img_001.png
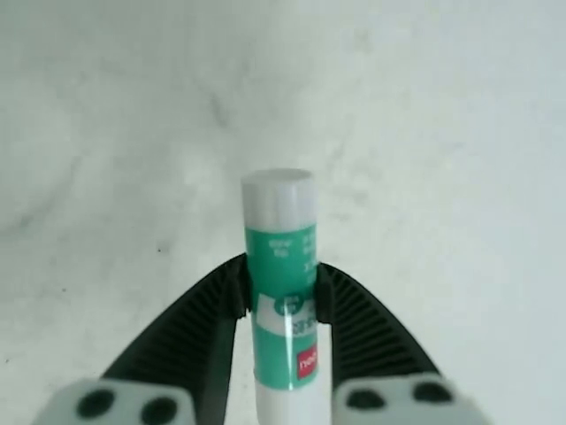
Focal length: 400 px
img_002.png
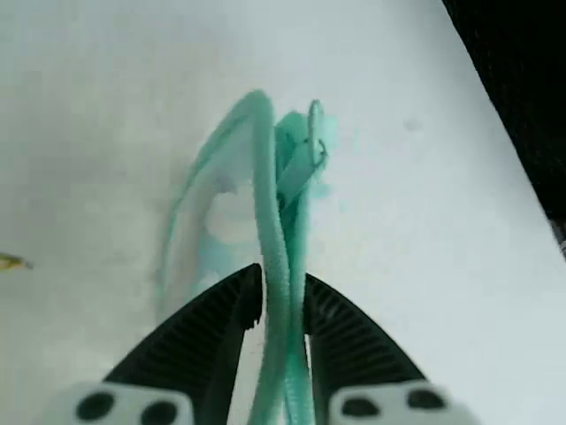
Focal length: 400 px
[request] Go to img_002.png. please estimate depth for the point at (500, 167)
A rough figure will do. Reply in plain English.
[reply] It's about 41 centimetres away.
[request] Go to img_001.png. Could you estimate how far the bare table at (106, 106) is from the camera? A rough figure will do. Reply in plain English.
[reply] It's roughly 15 centimetres from the lens.
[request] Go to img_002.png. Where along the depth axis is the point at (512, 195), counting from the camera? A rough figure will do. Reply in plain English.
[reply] Roughly 42 centimetres from the viewpoint.
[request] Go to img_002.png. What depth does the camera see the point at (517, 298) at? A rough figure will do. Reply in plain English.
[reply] It's 41 centimetres away.
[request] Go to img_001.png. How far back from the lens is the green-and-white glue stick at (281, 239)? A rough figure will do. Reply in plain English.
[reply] 12 centimetres, roughly.
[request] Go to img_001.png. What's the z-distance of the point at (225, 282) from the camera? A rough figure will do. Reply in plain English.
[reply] Close to 12 centimetres.
